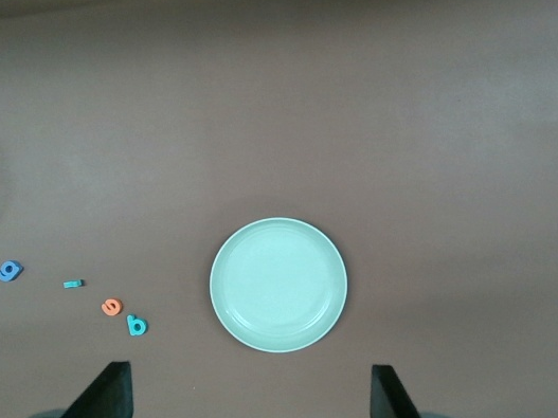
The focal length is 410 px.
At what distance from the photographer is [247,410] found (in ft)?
2.040

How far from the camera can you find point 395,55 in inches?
23.70

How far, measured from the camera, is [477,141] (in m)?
0.605

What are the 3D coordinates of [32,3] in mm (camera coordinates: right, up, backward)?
(-357, 297, -603)

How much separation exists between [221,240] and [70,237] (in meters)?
0.228

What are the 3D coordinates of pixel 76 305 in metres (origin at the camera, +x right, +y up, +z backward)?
(-0.308, -0.147, -0.618)

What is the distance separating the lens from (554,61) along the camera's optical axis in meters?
0.601

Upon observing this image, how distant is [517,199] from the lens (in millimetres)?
608

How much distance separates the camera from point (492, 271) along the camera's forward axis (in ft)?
2.005

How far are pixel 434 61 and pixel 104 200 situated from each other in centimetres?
52.8

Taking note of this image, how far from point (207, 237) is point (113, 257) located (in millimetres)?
145

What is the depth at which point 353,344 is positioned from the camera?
2.023 feet

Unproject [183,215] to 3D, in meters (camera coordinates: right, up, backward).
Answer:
(-0.142, -0.010, -0.612)

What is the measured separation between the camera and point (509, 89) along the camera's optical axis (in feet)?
1.976

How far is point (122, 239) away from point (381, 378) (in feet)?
1.810

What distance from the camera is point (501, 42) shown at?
23.64 inches

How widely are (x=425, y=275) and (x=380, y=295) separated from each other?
74 millimetres

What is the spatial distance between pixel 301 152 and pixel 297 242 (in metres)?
0.133
